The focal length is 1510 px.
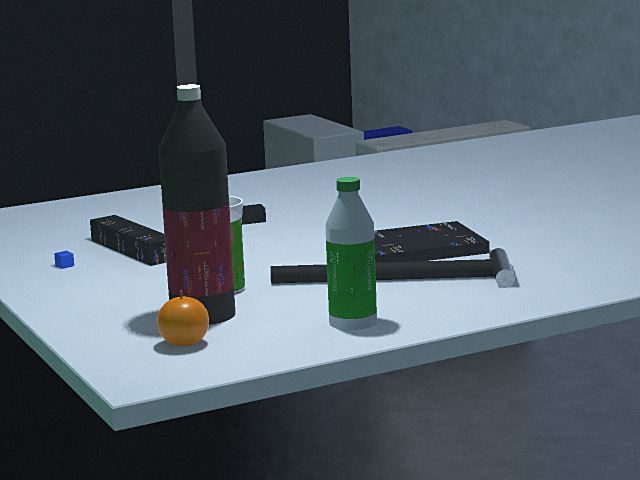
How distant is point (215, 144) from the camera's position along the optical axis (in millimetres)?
1946

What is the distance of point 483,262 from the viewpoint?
2.139 meters

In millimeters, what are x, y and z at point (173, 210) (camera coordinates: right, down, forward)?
(-190, -38, 1958)

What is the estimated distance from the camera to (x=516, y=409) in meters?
3.436

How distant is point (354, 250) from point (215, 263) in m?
0.190

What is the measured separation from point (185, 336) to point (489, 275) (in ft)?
1.597

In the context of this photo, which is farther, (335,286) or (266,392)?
(335,286)

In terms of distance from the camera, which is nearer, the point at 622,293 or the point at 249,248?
the point at 622,293

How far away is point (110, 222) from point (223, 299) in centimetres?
46.2

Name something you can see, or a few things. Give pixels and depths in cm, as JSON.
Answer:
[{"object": "block", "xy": [253, 214], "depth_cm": 249.2}, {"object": "box", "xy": [129, 239], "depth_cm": 231.5}]

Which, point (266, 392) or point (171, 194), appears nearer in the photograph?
point (266, 392)

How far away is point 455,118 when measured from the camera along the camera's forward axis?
578.9 cm

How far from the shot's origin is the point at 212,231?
6.442ft

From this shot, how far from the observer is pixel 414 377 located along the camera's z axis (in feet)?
12.009

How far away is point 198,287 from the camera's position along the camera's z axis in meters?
1.977

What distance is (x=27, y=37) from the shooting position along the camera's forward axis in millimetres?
4786

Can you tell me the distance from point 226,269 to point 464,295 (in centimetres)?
33.4

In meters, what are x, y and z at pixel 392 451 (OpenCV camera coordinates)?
(0.155, 0.453, 3.234)
